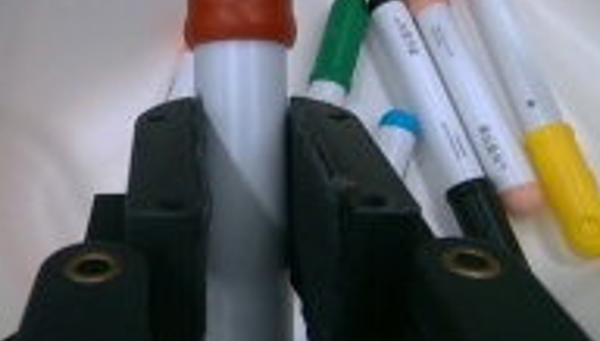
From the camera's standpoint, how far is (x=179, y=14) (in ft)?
0.885

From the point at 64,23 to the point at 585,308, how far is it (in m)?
0.209

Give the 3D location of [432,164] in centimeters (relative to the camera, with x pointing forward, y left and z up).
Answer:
(27.3, -4.9, 0.3)

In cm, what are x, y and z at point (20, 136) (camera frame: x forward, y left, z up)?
(25.1, 10.8, 1.3)

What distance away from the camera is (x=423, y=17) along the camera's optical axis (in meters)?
0.288

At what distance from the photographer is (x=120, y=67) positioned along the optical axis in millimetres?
268

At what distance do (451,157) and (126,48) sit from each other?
0.132m

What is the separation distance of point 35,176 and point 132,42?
6.6 centimetres

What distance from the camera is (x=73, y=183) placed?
267mm

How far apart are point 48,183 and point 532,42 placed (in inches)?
8.07

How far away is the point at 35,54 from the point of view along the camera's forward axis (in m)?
0.231

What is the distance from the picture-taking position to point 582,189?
0.263m

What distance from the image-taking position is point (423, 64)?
0.919 feet

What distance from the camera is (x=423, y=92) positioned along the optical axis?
27.6 cm

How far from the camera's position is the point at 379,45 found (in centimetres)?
29.4

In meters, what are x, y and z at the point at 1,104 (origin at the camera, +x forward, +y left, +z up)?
(0.235, 0.109, 0.024)
